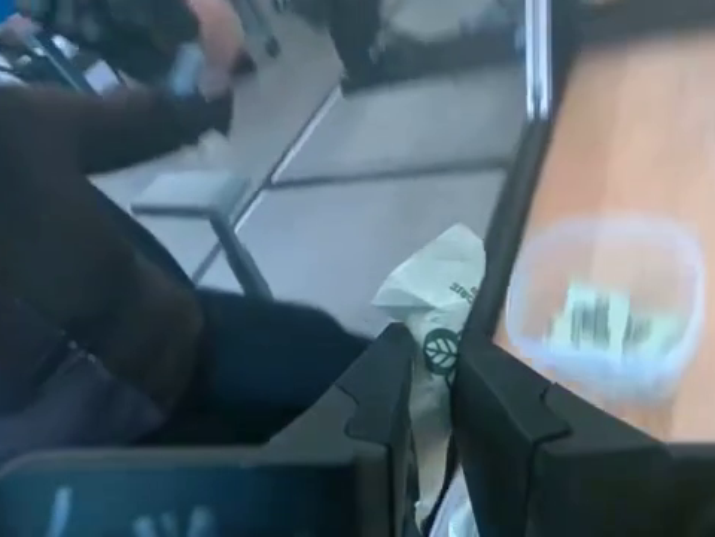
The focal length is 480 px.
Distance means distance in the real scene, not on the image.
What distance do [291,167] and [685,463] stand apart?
247.3cm

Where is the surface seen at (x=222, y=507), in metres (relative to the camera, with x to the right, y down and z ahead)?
(-0.010, 0.018, 0.037)

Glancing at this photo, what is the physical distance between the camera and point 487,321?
293mm

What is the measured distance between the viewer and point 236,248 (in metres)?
0.957

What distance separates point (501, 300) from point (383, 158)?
6.065 feet

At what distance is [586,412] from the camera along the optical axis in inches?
2.42

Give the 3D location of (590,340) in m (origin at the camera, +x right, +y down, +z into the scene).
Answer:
(0.118, 0.036, 0.235)

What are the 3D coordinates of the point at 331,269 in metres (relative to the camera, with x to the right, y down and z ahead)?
(-0.087, 0.002, 1.690)

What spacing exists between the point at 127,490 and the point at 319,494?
1.4 cm

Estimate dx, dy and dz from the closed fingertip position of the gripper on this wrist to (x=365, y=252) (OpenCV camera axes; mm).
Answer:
(13, -73, 1568)

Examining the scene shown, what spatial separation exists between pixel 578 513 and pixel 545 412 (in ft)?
0.056

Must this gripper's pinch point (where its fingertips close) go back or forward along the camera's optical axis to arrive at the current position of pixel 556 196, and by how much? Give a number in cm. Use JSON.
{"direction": "forward", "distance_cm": 24.1}

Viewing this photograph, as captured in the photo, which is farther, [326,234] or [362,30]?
[326,234]

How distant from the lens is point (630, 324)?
0.782 ft

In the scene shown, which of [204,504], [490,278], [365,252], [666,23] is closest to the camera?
[204,504]

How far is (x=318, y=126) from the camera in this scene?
266.4 centimetres

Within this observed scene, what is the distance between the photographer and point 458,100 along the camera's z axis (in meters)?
0.509

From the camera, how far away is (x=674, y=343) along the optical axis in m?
0.226

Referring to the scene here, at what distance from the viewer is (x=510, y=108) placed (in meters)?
0.461

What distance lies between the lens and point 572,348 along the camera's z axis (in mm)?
234

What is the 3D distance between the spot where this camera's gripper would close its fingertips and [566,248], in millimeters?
237

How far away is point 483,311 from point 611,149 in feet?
0.578

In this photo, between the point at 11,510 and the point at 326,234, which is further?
the point at 326,234

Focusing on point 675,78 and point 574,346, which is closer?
point 574,346

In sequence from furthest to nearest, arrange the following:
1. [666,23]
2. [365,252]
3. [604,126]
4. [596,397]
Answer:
[365,252] → [666,23] → [604,126] → [596,397]

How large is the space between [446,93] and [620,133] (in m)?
0.215

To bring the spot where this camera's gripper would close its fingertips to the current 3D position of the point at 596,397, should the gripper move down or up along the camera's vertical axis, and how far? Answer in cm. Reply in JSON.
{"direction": "down", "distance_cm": 4.6}
